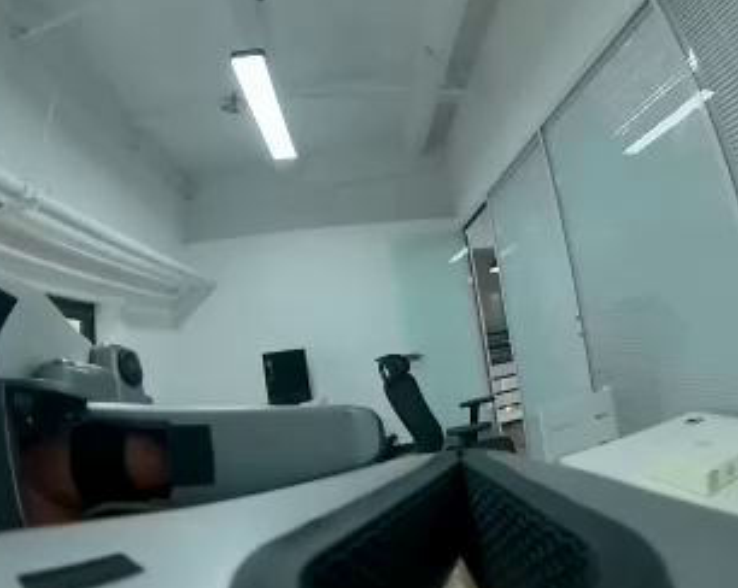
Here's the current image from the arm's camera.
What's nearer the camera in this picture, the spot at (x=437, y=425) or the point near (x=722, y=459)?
the point near (x=722, y=459)
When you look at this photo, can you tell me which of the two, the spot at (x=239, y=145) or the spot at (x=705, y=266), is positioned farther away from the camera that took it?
the spot at (x=239, y=145)
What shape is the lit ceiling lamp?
A long, thin rectangle
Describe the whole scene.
The view looks across a pale office with white walls, pipes along the left side and a long lamp glowing on the ceiling. A black high-backed chair stands near the middle, with a dark upright rectangular object to its left and glass panels running along the right. Textured dark gripper jaws fill the bottom foreground, and a white table with a small box on it sits at the right.
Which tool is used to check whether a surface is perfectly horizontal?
A spirit level
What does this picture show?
It shows a wide-angle, tilted view of an office room with white desks, a dark office chair, a glass partition and a ceiling light, with dark gripper jaws in the foreground.
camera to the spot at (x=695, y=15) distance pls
70cm
